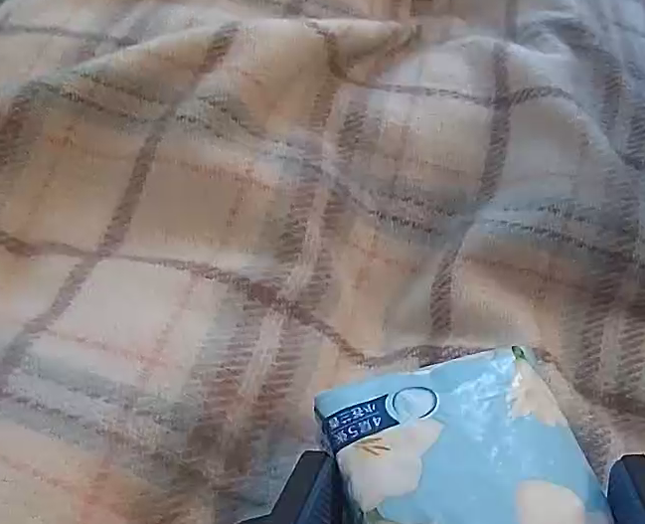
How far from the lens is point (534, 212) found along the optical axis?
0.544ft

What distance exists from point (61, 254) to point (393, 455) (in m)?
0.100

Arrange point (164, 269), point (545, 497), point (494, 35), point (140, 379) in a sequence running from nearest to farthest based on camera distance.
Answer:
point (545, 497) → point (140, 379) → point (164, 269) → point (494, 35)

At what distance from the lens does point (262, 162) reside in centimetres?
16.6

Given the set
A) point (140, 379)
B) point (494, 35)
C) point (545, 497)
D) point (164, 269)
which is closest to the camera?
point (545, 497)

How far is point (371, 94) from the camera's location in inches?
7.70

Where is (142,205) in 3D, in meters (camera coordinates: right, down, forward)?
(-0.048, -0.015, 0.158)

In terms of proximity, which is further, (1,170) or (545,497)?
(1,170)

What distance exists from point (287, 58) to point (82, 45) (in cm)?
6.9

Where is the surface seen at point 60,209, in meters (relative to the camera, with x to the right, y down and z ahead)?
(-0.072, -0.015, 0.156)

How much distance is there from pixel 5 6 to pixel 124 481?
0.187m

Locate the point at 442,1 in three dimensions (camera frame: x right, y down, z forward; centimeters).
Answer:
(4.5, -11.0, 23.8)

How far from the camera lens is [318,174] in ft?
0.566

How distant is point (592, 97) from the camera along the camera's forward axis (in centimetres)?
18.6

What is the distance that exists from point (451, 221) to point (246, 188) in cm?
5.9

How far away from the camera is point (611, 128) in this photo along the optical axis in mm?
182

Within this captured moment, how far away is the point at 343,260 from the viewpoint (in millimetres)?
168

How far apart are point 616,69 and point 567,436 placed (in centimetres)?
14.7

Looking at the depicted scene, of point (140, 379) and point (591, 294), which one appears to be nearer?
point (140, 379)

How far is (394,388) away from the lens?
0.121 m

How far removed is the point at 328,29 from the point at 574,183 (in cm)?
9.4

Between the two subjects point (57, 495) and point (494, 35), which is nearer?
point (57, 495)

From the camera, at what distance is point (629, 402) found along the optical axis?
14.2 cm
